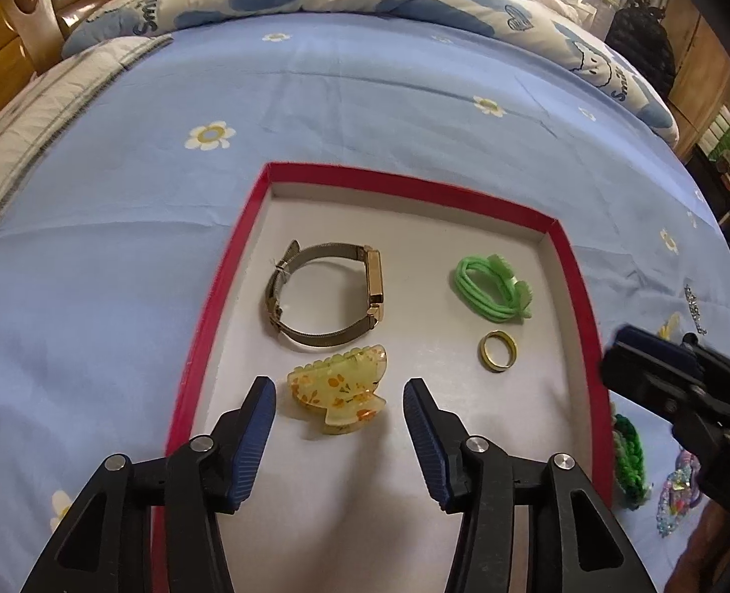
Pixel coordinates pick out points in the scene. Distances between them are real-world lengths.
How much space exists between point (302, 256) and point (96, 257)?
0.151 m

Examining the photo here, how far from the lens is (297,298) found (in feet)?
0.532

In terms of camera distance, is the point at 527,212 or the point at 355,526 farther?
the point at 527,212

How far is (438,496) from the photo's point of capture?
0.070m

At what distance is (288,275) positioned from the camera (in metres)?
0.165

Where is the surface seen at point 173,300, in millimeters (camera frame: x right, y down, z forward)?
(-106, 1, 150)

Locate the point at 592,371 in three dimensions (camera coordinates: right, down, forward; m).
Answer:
(0.137, 0.042, 0.144)

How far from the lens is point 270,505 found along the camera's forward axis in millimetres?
109

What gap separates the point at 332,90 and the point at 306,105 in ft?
0.143

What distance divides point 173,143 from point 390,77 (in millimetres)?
258

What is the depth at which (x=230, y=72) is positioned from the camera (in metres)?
0.287

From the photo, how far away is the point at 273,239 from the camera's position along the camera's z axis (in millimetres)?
178

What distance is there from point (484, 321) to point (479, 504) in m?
0.129

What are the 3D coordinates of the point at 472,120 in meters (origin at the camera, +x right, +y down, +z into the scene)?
(0.121, -0.192, 0.286)

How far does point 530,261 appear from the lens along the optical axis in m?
0.203

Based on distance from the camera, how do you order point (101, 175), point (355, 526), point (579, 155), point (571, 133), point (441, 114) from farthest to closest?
1. point (571, 133)
2. point (579, 155)
3. point (441, 114)
4. point (101, 175)
5. point (355, 526)

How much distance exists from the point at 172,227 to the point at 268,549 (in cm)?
19.5

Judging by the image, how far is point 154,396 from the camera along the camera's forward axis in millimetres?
123

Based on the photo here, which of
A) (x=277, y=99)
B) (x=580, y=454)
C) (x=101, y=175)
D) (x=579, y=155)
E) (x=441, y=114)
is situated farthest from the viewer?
(x=579, y=155)

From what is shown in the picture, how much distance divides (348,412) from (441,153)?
22.7 cm

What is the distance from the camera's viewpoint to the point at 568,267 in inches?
7.13

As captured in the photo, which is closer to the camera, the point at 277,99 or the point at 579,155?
the point at 277,99
